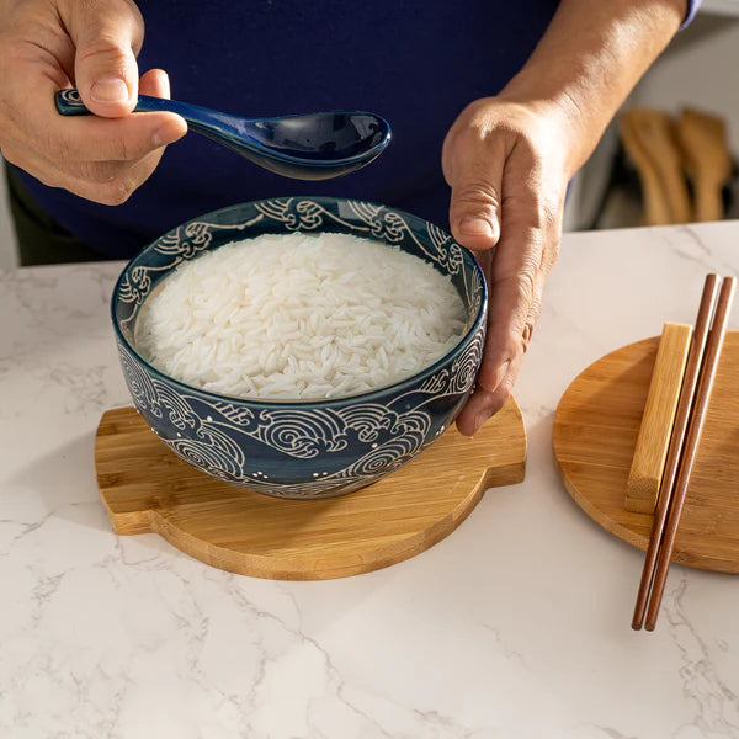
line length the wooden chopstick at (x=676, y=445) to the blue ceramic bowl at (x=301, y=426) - 194 millimeters
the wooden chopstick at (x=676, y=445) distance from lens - 708 millimeters
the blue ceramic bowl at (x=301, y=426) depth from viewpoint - 662 millimeters
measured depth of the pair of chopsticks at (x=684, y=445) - 725 millimeters
